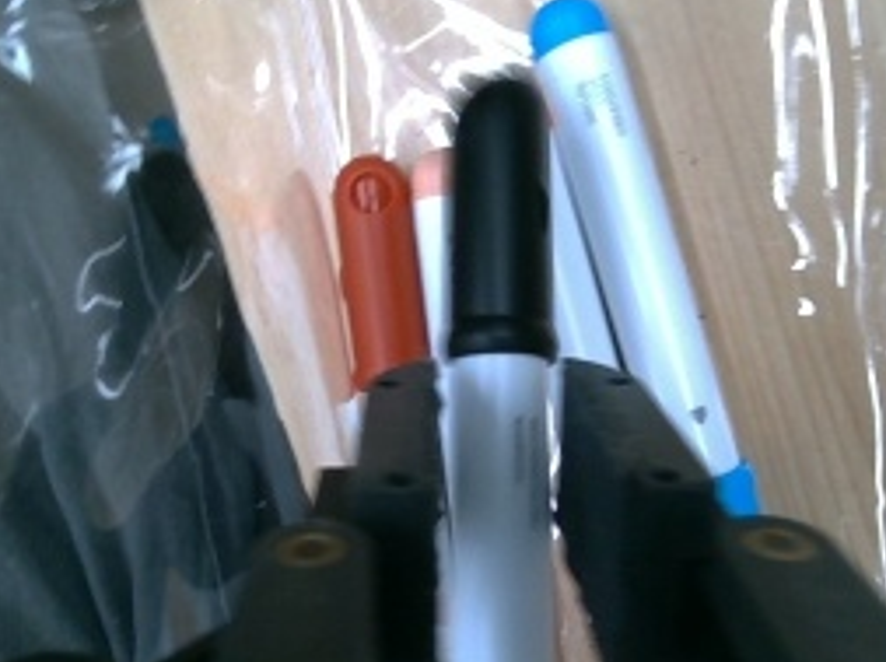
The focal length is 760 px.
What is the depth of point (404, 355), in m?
0.149
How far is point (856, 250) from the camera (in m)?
0.134
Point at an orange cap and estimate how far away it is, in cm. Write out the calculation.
Position in the image: (379, 288)
Edges: (340, 274), (413, 265)
Size in the image = √((413 - 340)² + (274 - 265)²) = 74 px
True size ≈ 1.5 cm
Distance from the camera = focal length × true size / size in the image = 760 × 1.5 / 74 = 15.4 cm
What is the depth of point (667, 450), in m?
0.077
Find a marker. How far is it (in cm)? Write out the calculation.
Position in the image: (576, 47)
Edges: (600, 272), (677, 248)
Size in the image = √((677 - 600)² + (272 - 248)²) = 81 px
True size ≈ 1.4 cm
Distance from the camera = focal length × true size / size in the image = 760 × 1.4 / 81 = 13.1 cm
